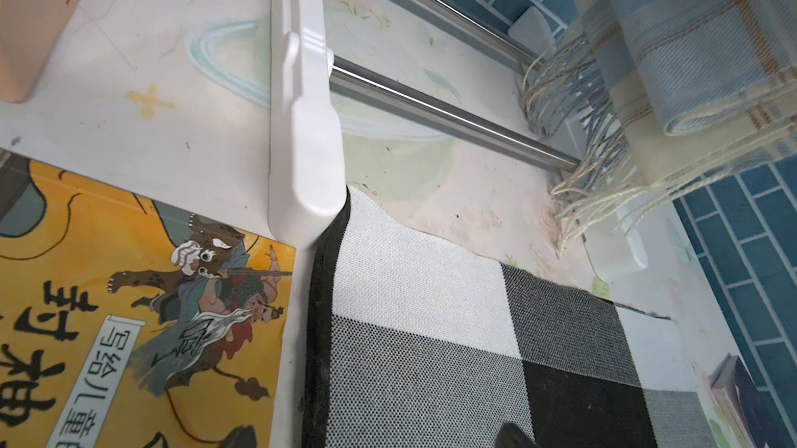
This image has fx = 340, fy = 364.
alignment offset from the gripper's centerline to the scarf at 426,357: Right 3.2 cm and down 7.2 cm
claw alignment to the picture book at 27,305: Left 13.3 cm and up 0.7 cm
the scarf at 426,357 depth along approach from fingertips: 9.6 cm
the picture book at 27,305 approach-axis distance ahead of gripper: 4.4 cm
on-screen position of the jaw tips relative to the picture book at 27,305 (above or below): Below
